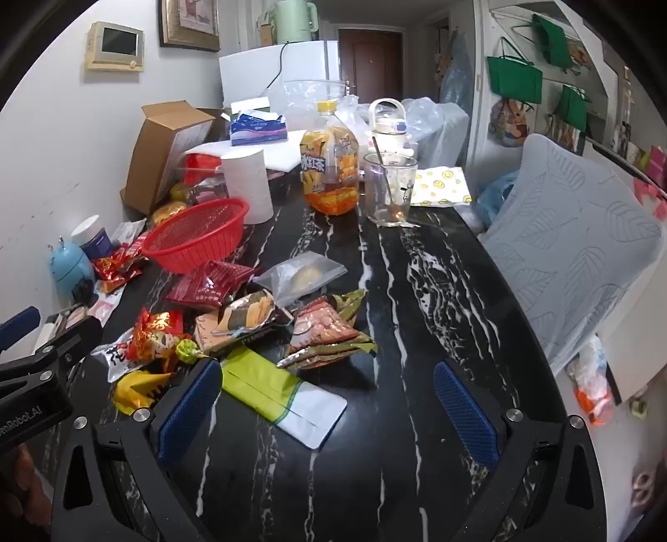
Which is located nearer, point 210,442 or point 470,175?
point 210,442

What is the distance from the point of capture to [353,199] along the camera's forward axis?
432mm

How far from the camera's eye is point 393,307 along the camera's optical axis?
0.28 metres

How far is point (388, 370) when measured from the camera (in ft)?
0.75

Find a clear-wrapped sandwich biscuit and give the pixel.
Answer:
(247, 316)

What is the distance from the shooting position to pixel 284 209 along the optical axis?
473 mm

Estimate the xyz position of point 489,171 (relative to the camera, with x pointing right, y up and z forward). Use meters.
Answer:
(1.243, 0.873, 1.554)

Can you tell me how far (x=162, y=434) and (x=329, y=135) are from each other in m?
0.40

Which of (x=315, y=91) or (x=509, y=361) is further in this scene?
(x=315, y=91)

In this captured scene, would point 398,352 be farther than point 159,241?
No

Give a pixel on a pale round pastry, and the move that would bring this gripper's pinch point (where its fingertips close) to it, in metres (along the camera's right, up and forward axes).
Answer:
(302, 277), offset (-0.030, 0.045, 0.150)

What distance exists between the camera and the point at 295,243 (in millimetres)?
388

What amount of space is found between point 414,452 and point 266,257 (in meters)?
0.31

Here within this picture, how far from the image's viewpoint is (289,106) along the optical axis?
0.61 metres

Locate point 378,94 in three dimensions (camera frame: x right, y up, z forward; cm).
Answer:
(72.8, 275.6, 291.0)

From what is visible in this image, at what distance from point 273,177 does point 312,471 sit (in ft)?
1.86

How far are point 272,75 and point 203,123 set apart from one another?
52.4 centimetres

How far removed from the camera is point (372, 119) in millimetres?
467

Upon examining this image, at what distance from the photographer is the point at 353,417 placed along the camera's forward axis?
0.650 ft
